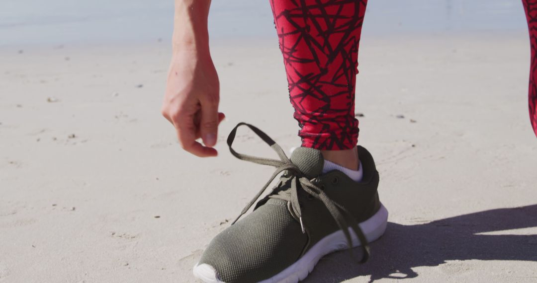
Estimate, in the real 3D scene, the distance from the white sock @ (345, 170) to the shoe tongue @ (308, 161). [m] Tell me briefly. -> approx 0.056 m
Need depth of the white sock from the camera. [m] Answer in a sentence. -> The depth is 1.075 m.
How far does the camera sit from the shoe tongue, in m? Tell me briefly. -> Estimated at 1.047 m.
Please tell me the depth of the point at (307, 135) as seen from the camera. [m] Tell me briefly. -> Approximately 1.065 m.
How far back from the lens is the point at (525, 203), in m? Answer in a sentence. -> I'd estimate 1.198 m.
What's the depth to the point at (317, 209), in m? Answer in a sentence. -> I'd estimate 1.055 m.
